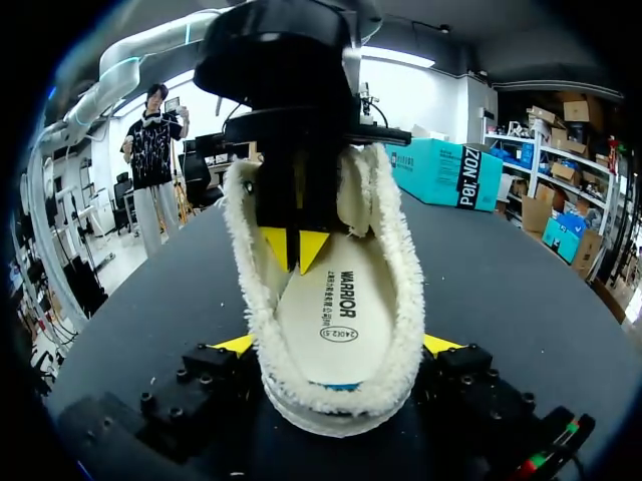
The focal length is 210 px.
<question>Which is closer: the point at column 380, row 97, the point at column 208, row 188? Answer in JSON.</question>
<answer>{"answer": "point at column 208, row 188"}</answer>
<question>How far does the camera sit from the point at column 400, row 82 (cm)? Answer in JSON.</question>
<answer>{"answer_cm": 249}</answer>
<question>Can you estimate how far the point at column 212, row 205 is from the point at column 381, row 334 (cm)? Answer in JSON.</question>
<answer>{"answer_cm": 44}</answer>
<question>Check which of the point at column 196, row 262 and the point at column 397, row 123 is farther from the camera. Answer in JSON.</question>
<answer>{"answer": "point at column 397, row 123"}</answer>
